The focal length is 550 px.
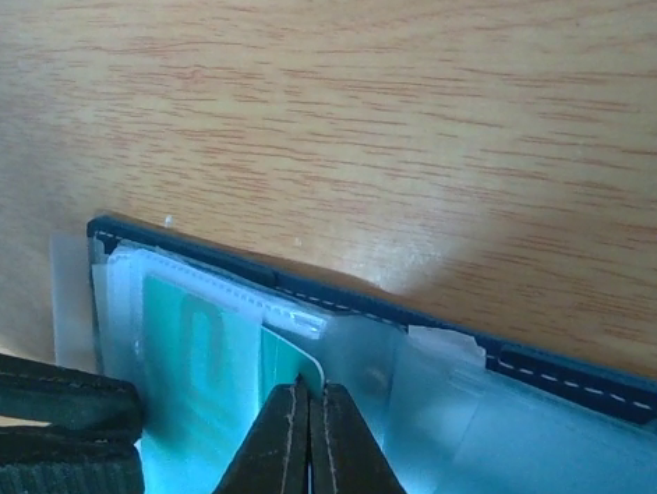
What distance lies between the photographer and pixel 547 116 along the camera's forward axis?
0.250 ft

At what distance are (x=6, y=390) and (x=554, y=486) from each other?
107mm

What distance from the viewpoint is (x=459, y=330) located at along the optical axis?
9.2 centimetres

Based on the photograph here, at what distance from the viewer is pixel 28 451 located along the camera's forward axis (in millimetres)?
102

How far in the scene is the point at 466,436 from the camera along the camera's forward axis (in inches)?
3.63

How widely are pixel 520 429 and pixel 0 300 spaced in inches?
6.32

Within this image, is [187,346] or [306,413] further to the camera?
[187,346]

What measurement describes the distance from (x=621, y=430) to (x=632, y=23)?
5.5 centimetres

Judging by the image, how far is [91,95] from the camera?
0.124m

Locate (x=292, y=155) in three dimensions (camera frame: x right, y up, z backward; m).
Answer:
(-0.007, 0.017, -0.100)

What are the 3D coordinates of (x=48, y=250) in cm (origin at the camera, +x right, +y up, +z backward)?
(-7.9, -0.1, -15.0)

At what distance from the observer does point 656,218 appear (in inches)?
2.89

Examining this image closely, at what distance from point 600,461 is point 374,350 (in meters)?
0.038

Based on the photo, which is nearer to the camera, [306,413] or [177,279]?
[306,413]

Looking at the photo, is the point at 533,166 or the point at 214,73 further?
the point at 214,73

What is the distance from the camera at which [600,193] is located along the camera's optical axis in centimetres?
7.6

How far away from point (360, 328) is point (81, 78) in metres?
0.087

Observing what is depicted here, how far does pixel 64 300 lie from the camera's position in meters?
0.152

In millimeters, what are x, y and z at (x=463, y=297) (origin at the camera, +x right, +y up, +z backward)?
(22, -8, -90)

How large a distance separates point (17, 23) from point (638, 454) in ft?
0.515

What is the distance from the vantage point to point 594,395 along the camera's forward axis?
0.270 ft
